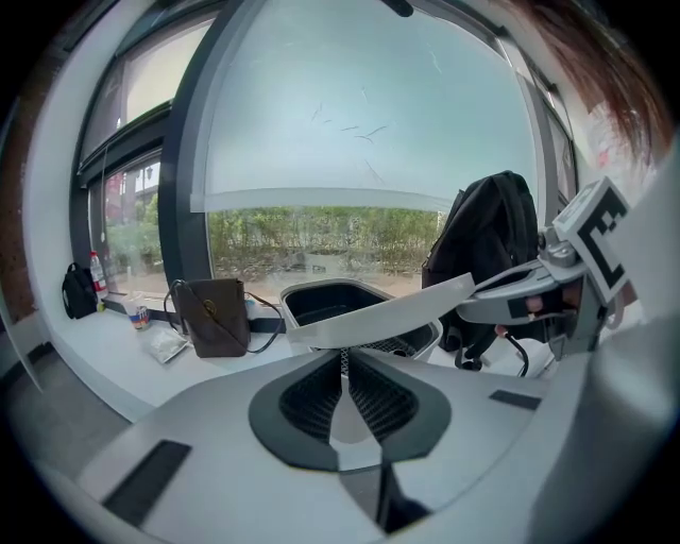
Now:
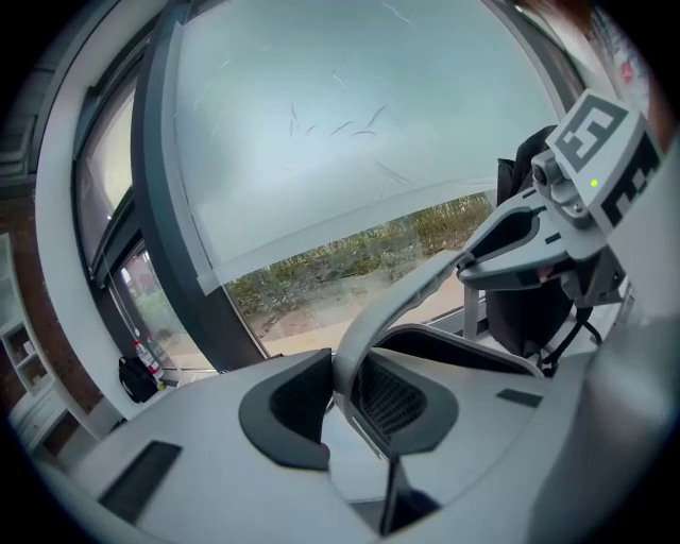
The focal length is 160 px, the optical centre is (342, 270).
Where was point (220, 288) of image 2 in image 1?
[203, 214]
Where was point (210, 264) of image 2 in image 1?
[204, 189]
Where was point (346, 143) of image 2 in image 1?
[348, 141]
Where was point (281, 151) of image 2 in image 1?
[299, 127]
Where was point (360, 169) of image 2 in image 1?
[351, 161]
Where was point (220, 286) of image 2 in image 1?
[203, 212]
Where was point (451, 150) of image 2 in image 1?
[424, 173]
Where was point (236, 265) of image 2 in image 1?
[225, 198]
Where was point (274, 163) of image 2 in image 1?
[291, 133]
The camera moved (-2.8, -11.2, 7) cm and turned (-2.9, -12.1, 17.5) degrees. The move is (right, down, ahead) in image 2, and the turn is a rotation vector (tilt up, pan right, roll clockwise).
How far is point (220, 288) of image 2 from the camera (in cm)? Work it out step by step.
In image 1: (203, 214)
Lens distortion: too large to triangulate
Estimated depth ≈ 37.1 cm
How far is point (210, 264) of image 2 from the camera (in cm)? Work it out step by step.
In image 1: (204, 189)
Lens distortion: too large to triangulate
Estimated depth ≈ 35.5 cm
